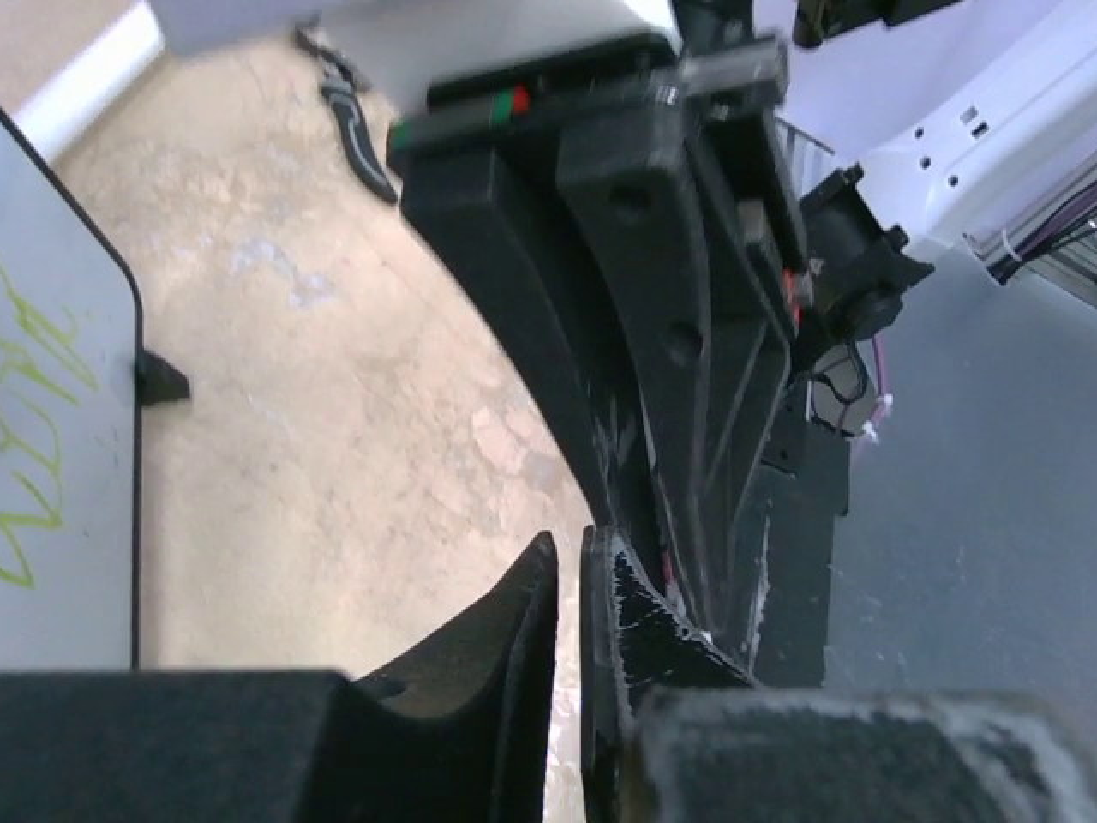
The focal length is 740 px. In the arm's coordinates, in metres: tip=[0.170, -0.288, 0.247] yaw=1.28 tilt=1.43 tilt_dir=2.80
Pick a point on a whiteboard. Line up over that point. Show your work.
Whiteboard: pixel (12, 300)
Spot straight below the gripper: (403, 734)
Offset right in the image: about -0.165 m
Offset up in the image: about 0.108 m
Image right, in the arm's axes = (cos(yaw), sin(yaw)) = (cos(1.28), sin(1.28)) = (0.287, 0.958)
Image up, in the arm's axes = (-sin(yaw), cos(yaw)) = (-0.958, 0.287)
Move = offset right * image right + offset up * image up = -0.165 * (0.287, 0.958) + 0.108 * (-0.958, 0.287) = (-0.151, -0.127) m
New position = tip + move = (0.170, -0.288) + (-0.151, -0.127) = (0.019, -0.415) m
Distance to move = sqrt((-0.151)^2 + (-0.127)^2) = 0.197 m
Lined up to begin with (within 0.02 m)? 0.197 >= 0.02, so no
